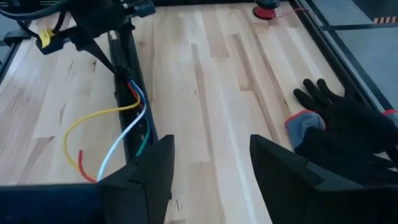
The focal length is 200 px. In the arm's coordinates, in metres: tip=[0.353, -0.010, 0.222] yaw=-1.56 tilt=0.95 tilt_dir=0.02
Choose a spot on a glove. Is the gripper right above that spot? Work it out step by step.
Glove: pixel (348, 127)
Going straight down, the gripper lands at: (206, 208)
Gap right in the picture ≈ 0.254 m
Gap up in the picture ≈ 0.129 m
Picture right, in the arm's axes = (cos(yaw), sin(yaw)) = (cos(-1.56), sin(-1.56)) = (0.011, -1.000)
Picture up, in the arm's axes = (-sin(yaw), cos(yaw)) = (1.000, 0.011)
Move = gap right × picture right + gap up × picture up = 0.254 × (0.011, -1.000) + 0.129 × (1.000, 0.011) = (0.132, -0.253) m
Target = tip + move = (0.353, -0.010) + (0.132, -0.253) = (0.485, -0.263) m
Distance to move = √(0.132² + (-0.253)²) = 0.285 m
Lined up (within 0.02 m)? 0.285 ≥ 0.02, so no
